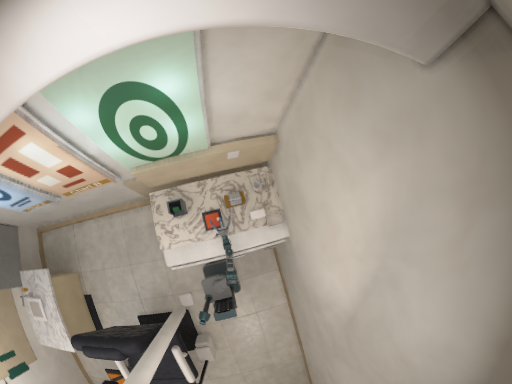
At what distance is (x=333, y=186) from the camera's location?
1.12 m

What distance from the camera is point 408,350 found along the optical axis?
548 mm

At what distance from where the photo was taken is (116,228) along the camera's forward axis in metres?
2.64

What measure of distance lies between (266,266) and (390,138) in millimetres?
2692

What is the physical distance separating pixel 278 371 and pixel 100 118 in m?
4.24

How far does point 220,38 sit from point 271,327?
3.57m

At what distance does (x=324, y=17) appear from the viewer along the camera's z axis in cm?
23.0

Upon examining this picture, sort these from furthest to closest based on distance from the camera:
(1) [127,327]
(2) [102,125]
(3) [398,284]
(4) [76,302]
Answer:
(4) [76,302] → (1) [127,327] → (2) [102,125] → (3) [398,284]

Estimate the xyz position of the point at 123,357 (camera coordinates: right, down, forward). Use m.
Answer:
(-1.096, 1.369, 0.930)

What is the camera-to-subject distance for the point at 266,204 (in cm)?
213.4

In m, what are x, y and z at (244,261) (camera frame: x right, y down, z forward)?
(-0.177, 1.068, 2.878)

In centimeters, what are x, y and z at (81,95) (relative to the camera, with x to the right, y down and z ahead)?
(-84.0, -46.4, 59.1)

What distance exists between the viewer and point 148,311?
243.1cm

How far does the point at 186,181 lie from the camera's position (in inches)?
94.82

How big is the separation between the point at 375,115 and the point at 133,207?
3218 millimetres

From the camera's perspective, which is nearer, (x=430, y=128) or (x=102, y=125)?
(x=430, y=128)

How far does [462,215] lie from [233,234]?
1.92 metres

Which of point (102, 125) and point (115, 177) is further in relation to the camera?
point (115, 177)

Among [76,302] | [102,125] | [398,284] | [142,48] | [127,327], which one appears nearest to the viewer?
[142,48]

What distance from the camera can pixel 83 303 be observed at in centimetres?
210.0

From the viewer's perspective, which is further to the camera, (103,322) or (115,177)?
(103,322)

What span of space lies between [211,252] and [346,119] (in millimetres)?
1735

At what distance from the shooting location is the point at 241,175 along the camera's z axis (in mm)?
2162
